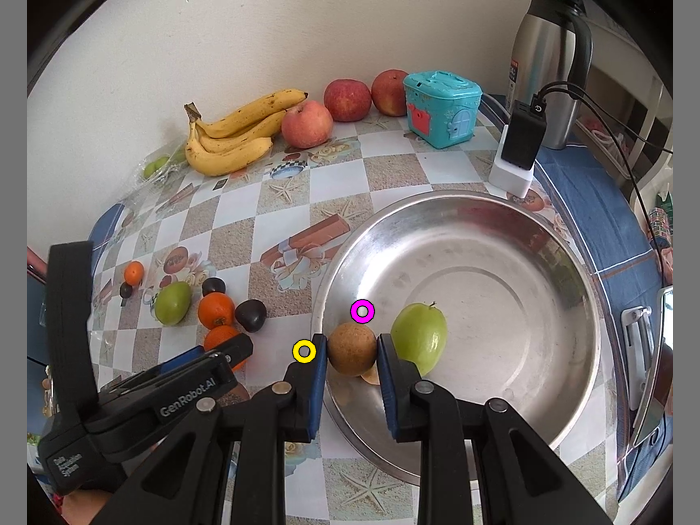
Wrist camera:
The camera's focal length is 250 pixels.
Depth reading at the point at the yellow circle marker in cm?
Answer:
Around 19.6 centimetres
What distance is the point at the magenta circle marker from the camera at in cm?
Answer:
Around 19.8 centimetres
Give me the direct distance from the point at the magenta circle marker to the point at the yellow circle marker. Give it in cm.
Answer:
Around 5.8 centimetres
